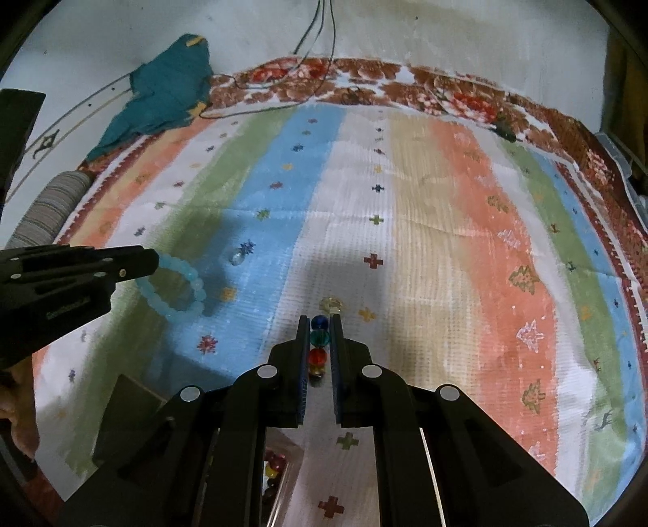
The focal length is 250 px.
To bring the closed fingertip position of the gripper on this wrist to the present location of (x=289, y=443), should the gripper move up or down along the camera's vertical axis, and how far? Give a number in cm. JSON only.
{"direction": "down", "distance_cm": 10.4}

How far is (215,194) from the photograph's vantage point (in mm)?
346

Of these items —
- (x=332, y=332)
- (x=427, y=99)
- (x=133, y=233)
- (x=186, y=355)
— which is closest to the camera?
(x=332, y=332)

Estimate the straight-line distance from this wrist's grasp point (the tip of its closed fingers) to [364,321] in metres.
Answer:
0.098

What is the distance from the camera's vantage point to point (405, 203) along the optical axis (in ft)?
1.001

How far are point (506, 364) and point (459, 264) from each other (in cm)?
12.2

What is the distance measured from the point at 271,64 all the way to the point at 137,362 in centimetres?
98.5

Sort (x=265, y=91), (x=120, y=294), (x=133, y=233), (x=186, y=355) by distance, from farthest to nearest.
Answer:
1. (x=265, y=91)
2. (x=133, y=233)
3. (x=120, y=294)
4. (x=186, y=355)

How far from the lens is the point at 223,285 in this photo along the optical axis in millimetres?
252

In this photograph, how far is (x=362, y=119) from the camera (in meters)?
0.476

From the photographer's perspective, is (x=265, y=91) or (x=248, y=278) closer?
(x=248, y=278)

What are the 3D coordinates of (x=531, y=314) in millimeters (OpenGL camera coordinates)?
(236, -56, -206)

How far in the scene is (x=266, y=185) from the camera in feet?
1.138

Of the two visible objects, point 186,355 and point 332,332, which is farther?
point 186,355

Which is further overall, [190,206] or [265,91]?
[265,91]

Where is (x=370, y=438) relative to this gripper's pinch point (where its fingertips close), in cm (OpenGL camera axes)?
(3.5, -9.8, -2.8)

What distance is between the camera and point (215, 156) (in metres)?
0.414

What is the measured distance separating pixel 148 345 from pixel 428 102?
79.5 cm

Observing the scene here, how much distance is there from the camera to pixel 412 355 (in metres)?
0.197

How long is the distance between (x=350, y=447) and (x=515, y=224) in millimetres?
352

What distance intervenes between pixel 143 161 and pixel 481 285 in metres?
0.712

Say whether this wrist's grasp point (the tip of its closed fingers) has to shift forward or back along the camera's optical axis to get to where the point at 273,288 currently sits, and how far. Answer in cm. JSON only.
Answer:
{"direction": "forward", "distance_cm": 11.8}

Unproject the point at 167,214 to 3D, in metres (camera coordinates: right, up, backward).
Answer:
(-0.238, 0.078, -0.324)

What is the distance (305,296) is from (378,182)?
198 millimetres

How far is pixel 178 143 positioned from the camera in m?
0.483

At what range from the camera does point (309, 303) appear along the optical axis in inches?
9.23

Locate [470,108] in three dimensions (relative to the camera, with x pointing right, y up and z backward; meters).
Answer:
(0.426, 0.453, -0.525)
